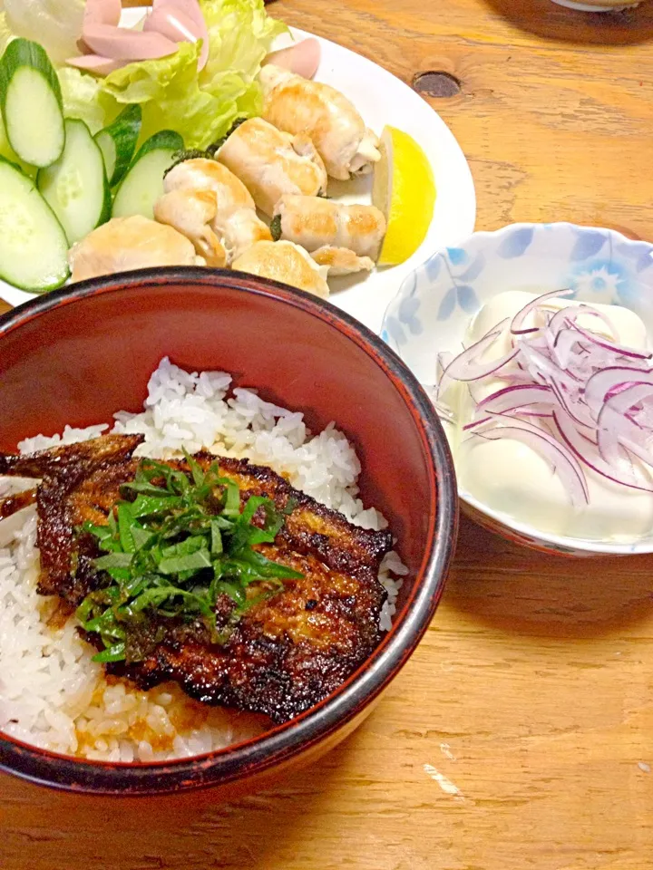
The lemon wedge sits 446 mm from the camera.
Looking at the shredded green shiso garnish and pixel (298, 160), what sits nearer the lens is the shredded green shiso garnish.
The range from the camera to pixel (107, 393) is 356 mm.
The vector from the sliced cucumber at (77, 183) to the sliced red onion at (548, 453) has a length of 225 mm.
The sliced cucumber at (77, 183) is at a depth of 449 mm.
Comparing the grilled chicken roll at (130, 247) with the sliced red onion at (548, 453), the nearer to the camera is the sliced red onion.
